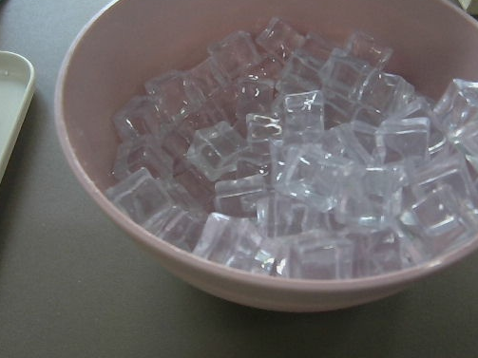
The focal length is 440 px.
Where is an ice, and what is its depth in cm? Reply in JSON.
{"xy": [217, 145], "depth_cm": 23.2}
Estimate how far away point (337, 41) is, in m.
0.263
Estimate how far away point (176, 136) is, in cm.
23.9
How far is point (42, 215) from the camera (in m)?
0.252
